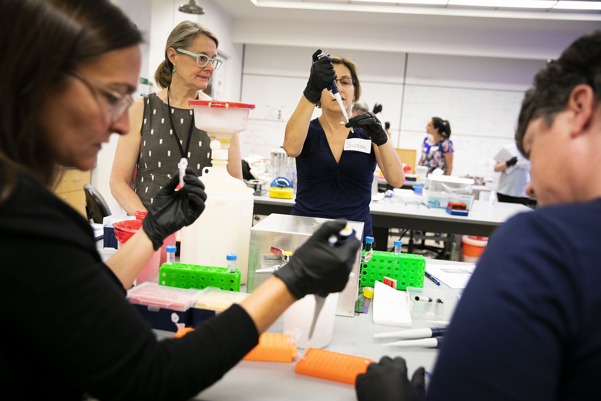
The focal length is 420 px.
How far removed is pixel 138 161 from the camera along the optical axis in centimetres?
211

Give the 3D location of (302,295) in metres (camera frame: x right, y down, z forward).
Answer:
(0.00, 0.19, 0.82)

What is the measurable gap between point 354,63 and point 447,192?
184cm

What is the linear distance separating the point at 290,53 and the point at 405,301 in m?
6.38

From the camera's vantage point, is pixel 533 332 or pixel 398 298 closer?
pixel 533 332

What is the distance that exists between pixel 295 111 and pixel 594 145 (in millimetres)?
1567

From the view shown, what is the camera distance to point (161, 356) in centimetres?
67

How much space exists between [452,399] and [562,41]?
7241mm

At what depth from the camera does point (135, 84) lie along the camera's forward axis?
731 mm

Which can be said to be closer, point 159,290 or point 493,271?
point 493,271

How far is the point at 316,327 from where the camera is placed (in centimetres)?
106

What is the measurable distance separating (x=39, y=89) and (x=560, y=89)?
774mm

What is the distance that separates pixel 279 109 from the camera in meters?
7.21

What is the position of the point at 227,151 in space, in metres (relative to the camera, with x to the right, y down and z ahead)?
(-0.26, -0.17, 1.45)

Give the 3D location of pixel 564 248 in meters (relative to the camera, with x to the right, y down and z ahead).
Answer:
(0.33, 0.06, 0.52)

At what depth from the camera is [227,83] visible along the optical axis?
6.85 m

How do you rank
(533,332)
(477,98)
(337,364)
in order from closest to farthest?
(533,332) < (337,364) < (477,98)

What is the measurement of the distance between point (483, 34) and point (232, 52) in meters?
3.92

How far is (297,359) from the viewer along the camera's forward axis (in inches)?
39.9

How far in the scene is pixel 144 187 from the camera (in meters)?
2.10

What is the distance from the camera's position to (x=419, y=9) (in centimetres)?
571

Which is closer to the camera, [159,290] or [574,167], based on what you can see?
[574,167]

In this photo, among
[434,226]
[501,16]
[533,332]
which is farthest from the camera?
[501,16]
